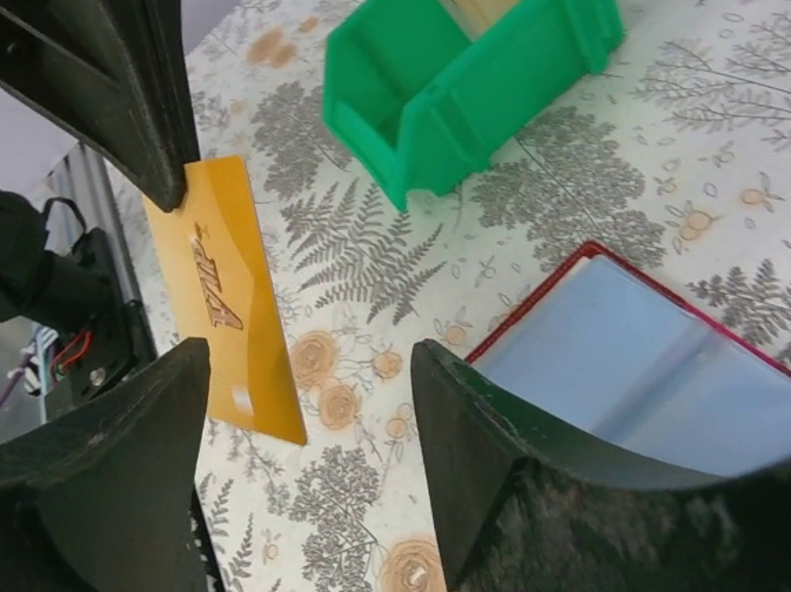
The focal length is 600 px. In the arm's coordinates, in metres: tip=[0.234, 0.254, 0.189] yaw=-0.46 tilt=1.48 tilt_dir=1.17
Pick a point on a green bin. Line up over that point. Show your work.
Green bin: pixel (430, 92)
Going straight down, the gripper lands at: (539, 495)
Gap right in the image ≈ 0.008 m (measured parallel to the ground, though from here the point appears left of the landing spot)
Gap up in the image ≈ 0.195 m
Image right, in the arm's axes = (cos(yaw), sin(yaw)) = (cos(-0.46), sin(-0.46)) = (0.896, -0.444)
Image up, in the arm's axes = (-sin(yaw), cos(yaw)) = (0.444, 0.896)
Move = gap right × image right + gap up × image up = 0.008 × (0.896, -0.444) + 0.195 × (0.444, 0.896) = (0.094, 0.171) m
Target = tip + move = (0.234, 0.254) + (0.094, 0.171) = (0.328, 0.425) m
Length of the move = √(0.094² + 0.171²) = 0.195 m
Lined up to begin with (within 0.02 m)? 0.195 ≥ 0.02, so no
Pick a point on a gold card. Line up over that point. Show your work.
Gold card: pixel (207, 240)
Going straight down, the gripper lands at: (539, 495)
Gap right in the image ≈ -0.026 m
Gap up in the image ≈ 0.036 m
Image right, in the arm's axes = (cos(yaw), sin(yaw)) = (cos(-0.46), sin(-0.46)) = (0.896, -0.444)
Image up, in the arm's axes = (-sin(yaw), cos(yaw)) = (0.444, 0.896)
Move = gap right × image right + gap up × image up = -0.026 × (0.896, -0.444) + 0.036 × (0.444, 0.896) = (-0.007, 0.044) m
Target = tip + move = (0.234, 0.254) + (-0.007, 0.044) = (0.227, 0.298) m
Length of the move = √((-0.007)² + 0.044²) = 0.045 m
Lined up to begin with (within 0.02 m)? 0.045 ≥ 0.02, so no
